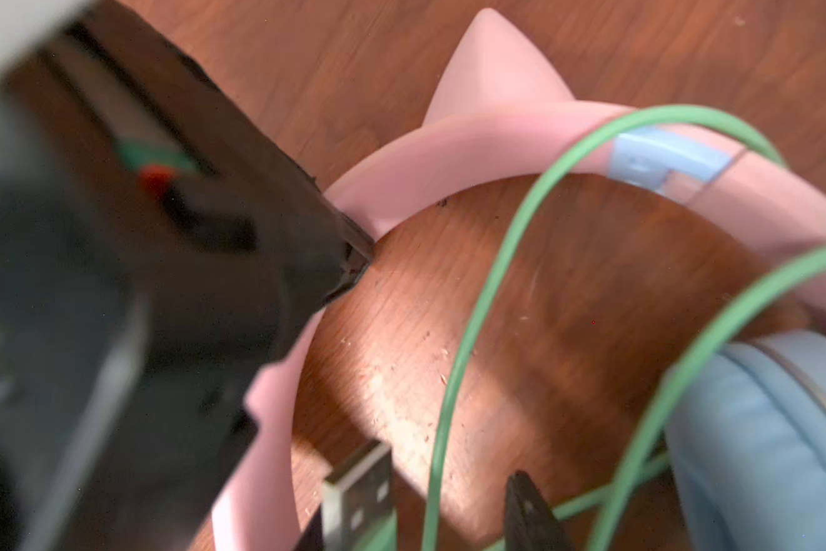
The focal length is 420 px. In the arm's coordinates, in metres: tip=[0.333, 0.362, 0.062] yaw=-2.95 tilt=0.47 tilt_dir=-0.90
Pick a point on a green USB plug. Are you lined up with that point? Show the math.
Green USB plug: at (359, 516)
Where the gripper would land: (455, 420)
Error right in the image ~ -0.006 m
Error up in the image ~ 0.011 m, after correcting for the viewing angle (in raw pixels, the point is below the landing spot)
Image right, in the arm's axes = (cos(yaw), sin(yaw)) = (cos(-2.95), sin(-2.95)) = (-0.982, -0.190)
Image up, in the arm's axes = (-sin(yaw), cos(yaw)) = (0.190, -0.982)
Move = error right * image right + error up * image up = -0.006 * (-0.982, -0.190) + 0.011 * (0.190, -0.982) = (0.008, -0.010) m
New position = tip + move = (0.333, 0.362) + (0.008, -0.010) = (0.341, 0.352) m
Length of the move = sqrt(0.008**2 + (-0.010)**2) = 0.013 m
Lined up (within 0.02 m)? 0.013 < 0.02, so yes
